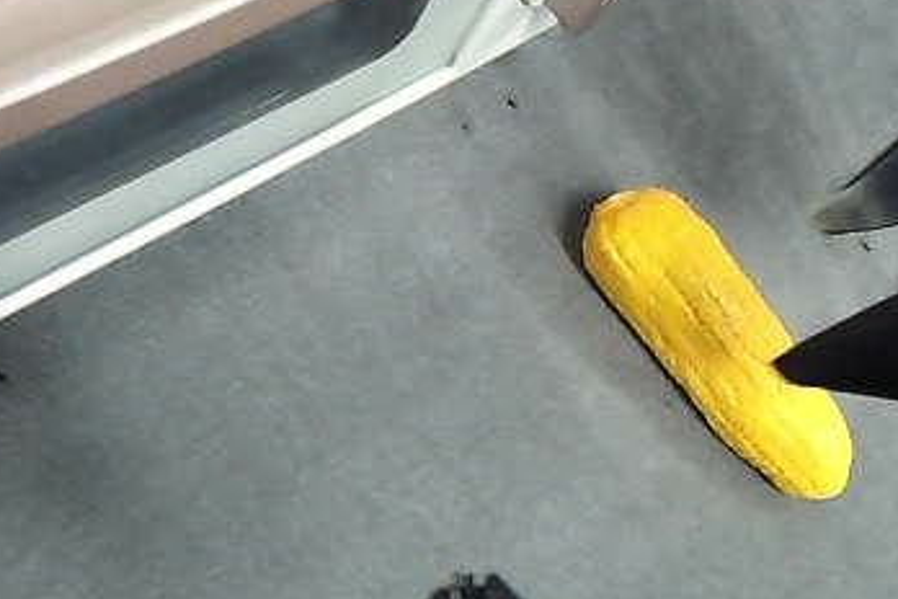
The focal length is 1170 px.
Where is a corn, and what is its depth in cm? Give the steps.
Position in the image: (656, 259)
Endpoints: (609, 199), (841, 489)
Span in the image = √((841 − 609)² + (489 − 199)²) = 371 px
Physical span ≈ 13.5 cm
Distance from the camera = focal length × physical span ÷ span in the image = 1170 × 13.5 ÷ 371 = 42.6 cm
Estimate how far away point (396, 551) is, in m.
0.378
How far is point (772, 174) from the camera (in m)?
0.492
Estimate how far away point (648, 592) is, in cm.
40.5
